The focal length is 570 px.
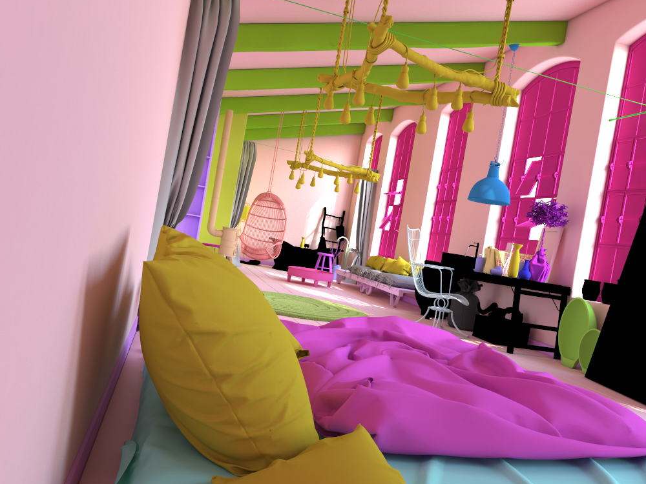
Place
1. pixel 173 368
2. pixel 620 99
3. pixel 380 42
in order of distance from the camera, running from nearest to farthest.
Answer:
pixel 173 368, pixel 380 42, pixel 620 99

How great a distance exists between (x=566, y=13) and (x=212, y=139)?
5.25 metres

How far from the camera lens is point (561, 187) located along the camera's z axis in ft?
22.5

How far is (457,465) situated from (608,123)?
18.7 feet

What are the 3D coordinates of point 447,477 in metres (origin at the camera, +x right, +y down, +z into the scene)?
(0.38, 0.72, 1.74)

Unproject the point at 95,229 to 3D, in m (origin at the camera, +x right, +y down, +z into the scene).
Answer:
(-0.54, -0.03, 1.35)

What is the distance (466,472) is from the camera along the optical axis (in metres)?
1.80

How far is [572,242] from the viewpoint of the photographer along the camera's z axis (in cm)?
649

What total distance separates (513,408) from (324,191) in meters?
13.2

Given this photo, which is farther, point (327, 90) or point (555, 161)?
point (555, 161)

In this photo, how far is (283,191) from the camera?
14.9 metres

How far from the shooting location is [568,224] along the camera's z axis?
21.7 ft

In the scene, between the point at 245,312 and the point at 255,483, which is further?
the point at 245,312

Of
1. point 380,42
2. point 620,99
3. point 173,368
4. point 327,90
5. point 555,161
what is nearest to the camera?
point 173,368

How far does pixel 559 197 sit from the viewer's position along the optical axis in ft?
22.5

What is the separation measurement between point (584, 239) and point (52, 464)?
623 cm

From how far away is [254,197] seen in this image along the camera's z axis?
1467 cm

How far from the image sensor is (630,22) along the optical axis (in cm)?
617

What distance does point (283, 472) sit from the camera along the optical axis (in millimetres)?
1379

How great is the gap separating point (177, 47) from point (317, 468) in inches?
121

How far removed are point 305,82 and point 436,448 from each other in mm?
7416

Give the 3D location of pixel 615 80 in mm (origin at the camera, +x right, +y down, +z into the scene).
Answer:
(3256, -1795, 6392)
